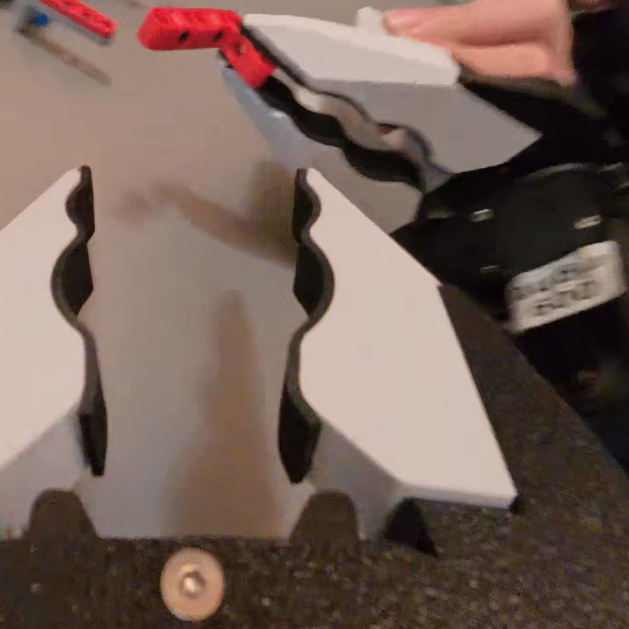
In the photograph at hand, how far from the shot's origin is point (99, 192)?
7.05 inches

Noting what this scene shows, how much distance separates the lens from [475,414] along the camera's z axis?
81 mm

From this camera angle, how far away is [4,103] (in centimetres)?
16.2

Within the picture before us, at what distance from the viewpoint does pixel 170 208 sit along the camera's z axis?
0.200m

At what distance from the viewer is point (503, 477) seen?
7.5cm

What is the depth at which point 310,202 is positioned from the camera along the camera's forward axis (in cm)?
12.0

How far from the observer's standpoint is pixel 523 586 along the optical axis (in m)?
0.065

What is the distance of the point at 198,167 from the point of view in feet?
0.725

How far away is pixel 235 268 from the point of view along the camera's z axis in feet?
0.700
